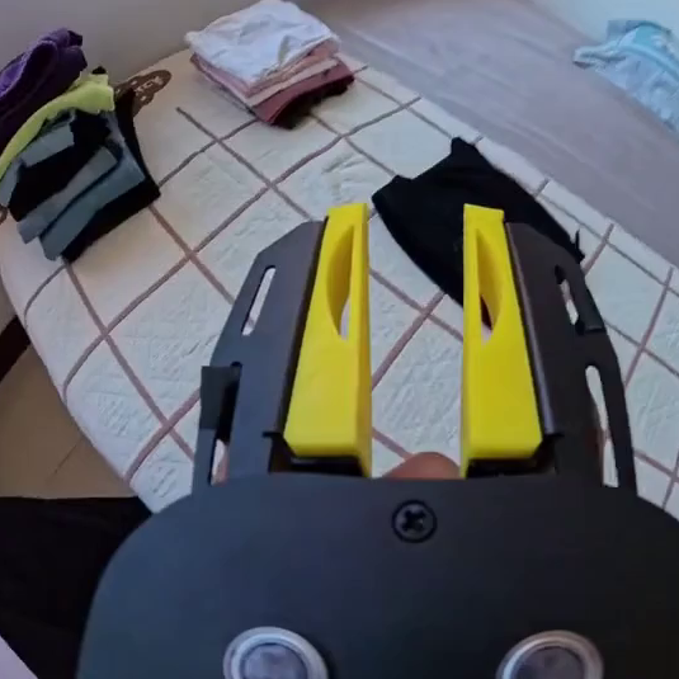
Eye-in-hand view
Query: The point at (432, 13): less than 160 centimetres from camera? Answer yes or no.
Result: Yes
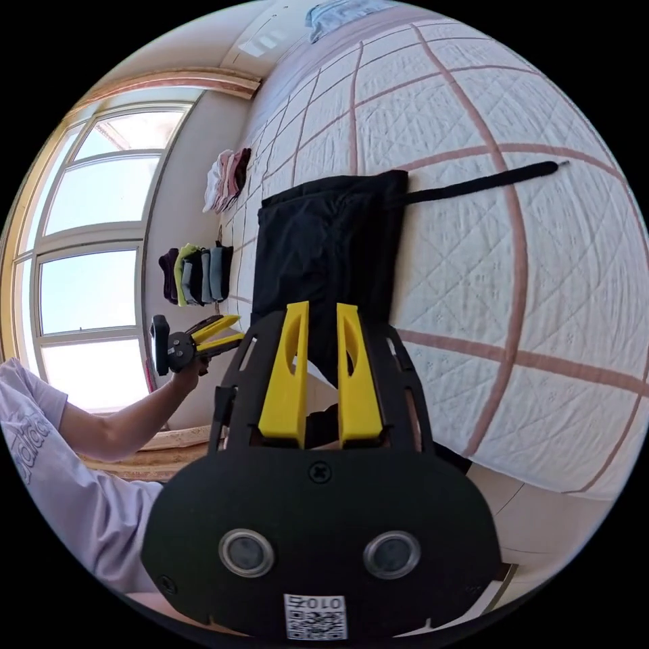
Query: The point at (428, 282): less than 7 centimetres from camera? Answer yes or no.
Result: No
